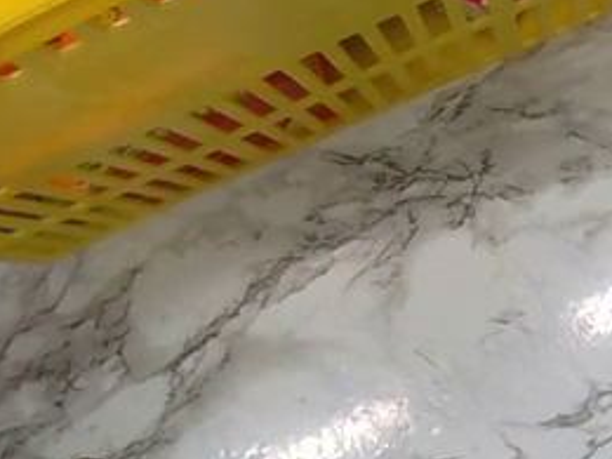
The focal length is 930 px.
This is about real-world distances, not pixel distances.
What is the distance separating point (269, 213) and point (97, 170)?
4.01 inches

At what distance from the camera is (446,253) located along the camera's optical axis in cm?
41.5

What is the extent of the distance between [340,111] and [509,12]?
8.5 centimetres

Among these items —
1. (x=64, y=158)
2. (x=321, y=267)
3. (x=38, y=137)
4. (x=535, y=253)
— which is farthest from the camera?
(x=321, y=267)

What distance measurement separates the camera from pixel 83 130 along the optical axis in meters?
0.324

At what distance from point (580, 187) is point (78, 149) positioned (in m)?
0.208

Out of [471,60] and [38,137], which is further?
[471,60]

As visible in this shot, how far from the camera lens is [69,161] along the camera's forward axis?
1.143 ft

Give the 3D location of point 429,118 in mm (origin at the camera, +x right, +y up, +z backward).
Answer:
(57, 50, -428)

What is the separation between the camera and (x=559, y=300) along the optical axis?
395 mm

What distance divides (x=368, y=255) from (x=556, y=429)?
0.380ft

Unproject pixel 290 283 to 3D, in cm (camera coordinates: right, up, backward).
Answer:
(-0.7, -2.6, -43.6)

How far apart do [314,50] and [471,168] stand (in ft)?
0.394

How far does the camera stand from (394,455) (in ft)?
1.330

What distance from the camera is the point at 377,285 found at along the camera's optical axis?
0.422 metres

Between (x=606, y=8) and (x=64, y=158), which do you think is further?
(x=606, y=8)

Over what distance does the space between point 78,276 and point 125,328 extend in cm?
3.8

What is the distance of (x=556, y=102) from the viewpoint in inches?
16.17

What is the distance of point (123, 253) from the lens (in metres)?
0.467

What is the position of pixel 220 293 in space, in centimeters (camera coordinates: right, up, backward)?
(-4.0, -3.1, -44.7)

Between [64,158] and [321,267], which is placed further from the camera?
[321,267]

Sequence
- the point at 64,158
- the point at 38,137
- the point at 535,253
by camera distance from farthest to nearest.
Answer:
the point at 535,253 → the point at 64,158 → the point at 38,137

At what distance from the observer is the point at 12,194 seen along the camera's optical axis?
1.179 feet
